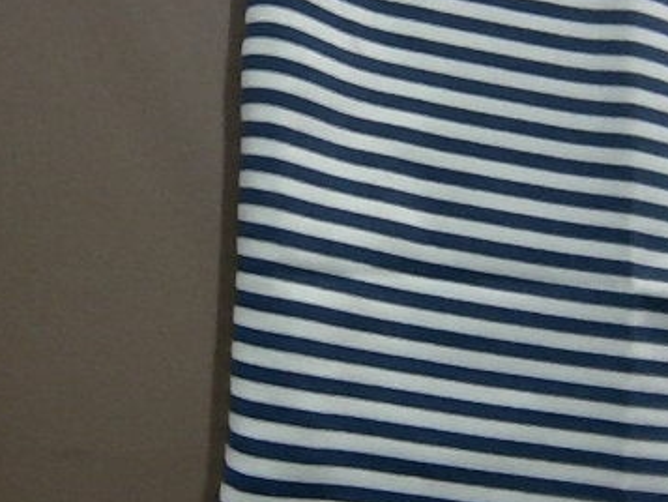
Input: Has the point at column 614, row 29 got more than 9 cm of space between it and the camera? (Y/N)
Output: Y
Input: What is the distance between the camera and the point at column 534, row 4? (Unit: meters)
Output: 0.182 m
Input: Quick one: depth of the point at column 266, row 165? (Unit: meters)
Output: 0.166 m
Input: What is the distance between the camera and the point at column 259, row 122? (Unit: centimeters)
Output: 16.6 cm
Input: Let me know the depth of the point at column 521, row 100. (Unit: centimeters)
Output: 17.9 cm
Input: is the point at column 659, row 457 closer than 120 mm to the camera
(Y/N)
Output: N
